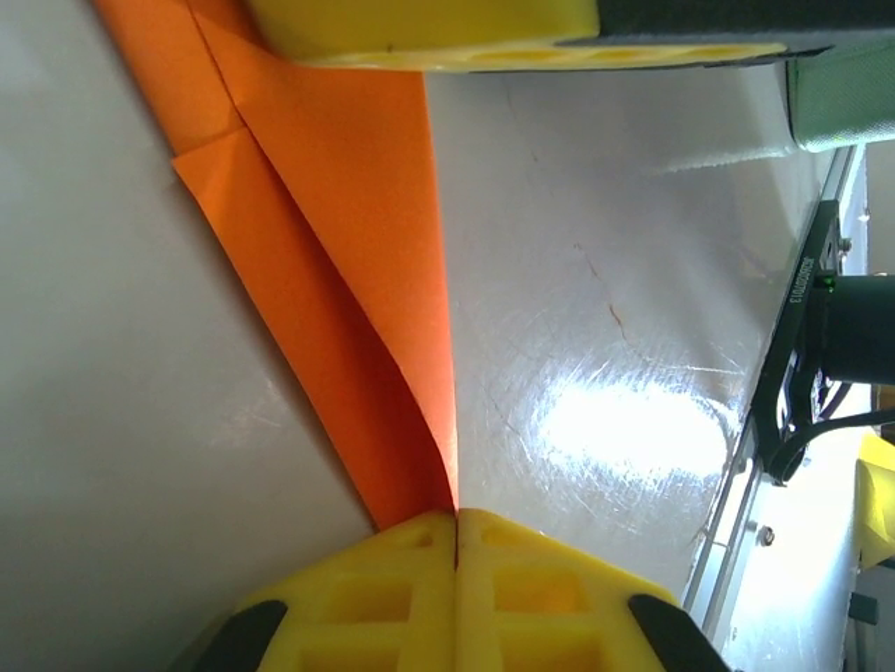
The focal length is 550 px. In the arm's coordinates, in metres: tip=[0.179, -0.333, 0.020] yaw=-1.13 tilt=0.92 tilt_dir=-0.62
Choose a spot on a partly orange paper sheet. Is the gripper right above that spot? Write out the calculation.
Partly orange paper sheet: at (305, 167)
Spot straight below the gripper: (428, 529)
Error right in the image ~ -0.026 m
Error up in the image ~ 0.059 m
Image right, in the arm's axes = (cos(yaw), sin(yaw)) = (cos(-1.13), sin(-1.13)) = (0.427, -0.904)
Image up, in the arm's axes = (-sin(yaw), cos(yaw)) = (0.904, 0.427)
Move = error right * image right + error up * image up = -0.026 * (0.427, -0.904) + 0.059 * (0.904, 0.427) = (0.042, 0.049) m
Target = tip + move = (0.179, -0.333) + (0.042, 0.049) = (0.221, -0.284) m
Length of the move = sqrt(0.042**2 + 0.049**2) = 0.065 m
Lined up (within 0.02 m)? 0.065 >= 0.02, so no
